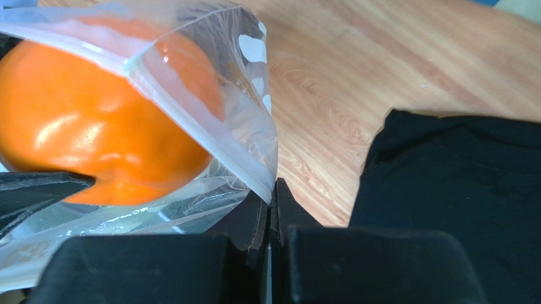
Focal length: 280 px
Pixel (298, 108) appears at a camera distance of 363 mm.
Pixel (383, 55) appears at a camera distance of 310 mm.
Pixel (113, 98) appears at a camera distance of 105 mm.
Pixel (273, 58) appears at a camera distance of 354 mm.
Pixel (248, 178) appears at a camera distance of 109 mm.
